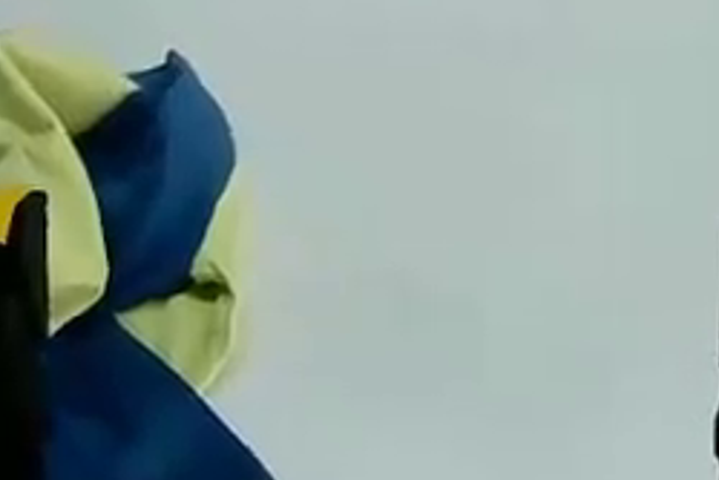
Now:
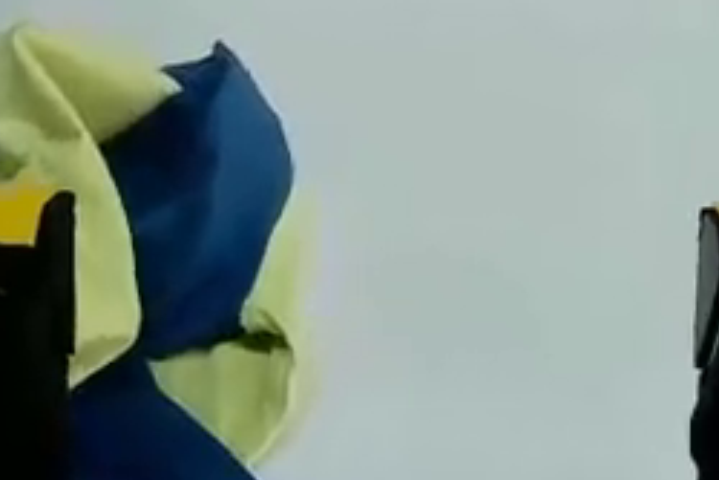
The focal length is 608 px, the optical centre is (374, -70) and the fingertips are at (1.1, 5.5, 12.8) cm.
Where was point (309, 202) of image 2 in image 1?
[249, 180]
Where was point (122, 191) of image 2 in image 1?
[90, 172]
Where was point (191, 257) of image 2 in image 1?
[148, 224]
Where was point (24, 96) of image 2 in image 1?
[3, 96]
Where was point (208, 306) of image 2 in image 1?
[163, 264]
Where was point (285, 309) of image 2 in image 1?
[228, 261]
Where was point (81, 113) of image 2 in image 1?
[55, 108]
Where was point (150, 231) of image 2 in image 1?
[114, 204]
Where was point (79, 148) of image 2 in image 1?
[53, 138]
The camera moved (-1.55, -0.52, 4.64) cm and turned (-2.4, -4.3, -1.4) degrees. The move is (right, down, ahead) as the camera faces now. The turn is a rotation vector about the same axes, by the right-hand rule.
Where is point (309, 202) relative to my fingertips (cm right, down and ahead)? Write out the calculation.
Same point in image 1: (249, 180)
Lens distortion: large, but it has little effect on this depth
Without the rotation = (249, 180) rotated by (2.4, 4.3, 1.4) degrees = (292, 145)
Shift in y = 145 - 202 = -57 px
Pixels from centre = 145 - (-70) = 215 px
Depth = (focal length × move down - pixels from centre × move ahead) / shift = (608 × (-0.52) - 215 × 4.64) / (-57) = (-316.16 - 997.6) / (-57) = -1313.76 / (-57) = 23.0 cm
Right of the camera ≈ -2.7 cm
Down from the camera ≈ 11.1 cm
Offset = (right, down, depth) - fingertips = (-2.7, 11.1, 23.0) - (1.1, 5.5, 12.8) = (-3.8, 5.6, 10.2) cm
If I closed now, would that point be between the fingertips? no
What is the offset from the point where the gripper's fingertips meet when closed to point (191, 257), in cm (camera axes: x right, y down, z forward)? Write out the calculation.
Same point in image 1: (148, 224)
Lens distortion: large, but it has little effect on this depth
Without the rotation = (148, 224) rotated by (2.4, 4.3, 1.4) degrees = (196, 182)
Shift in y = 182 - 257 = -75 px
Pixels from centre = 182 - (-70) = 252 px
Depth = (focal length × move down - pixels from centre × move ahead) / shift = (608 × (-0.52) - 252 × 4.64) / (-75) = (-316.16 - 1169.28) / (-75) = -1485.44 / (-75) = 19.8 cm
Right of the camera ≈ -6.9 cm
Down from the camera ≈ 12.3 cm
Offset = (right, down, depth) - fingertips = (-6.9, 12.3, 19.8) - (1.1, 5.5, 12.8) = (-8.0, 6.8, 7.0) cm
If I closed now, would that point be between the fingertips? no
